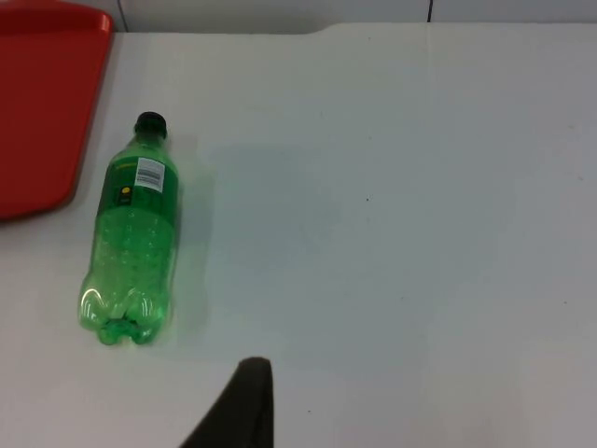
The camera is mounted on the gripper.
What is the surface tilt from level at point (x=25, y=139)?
0 deg.

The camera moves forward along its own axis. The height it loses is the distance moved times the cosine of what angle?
41 deg.

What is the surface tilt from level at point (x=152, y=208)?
40 deg.

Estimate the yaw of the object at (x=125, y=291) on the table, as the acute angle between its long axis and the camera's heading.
1 deg.

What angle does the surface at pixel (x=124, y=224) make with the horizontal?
11 deg.

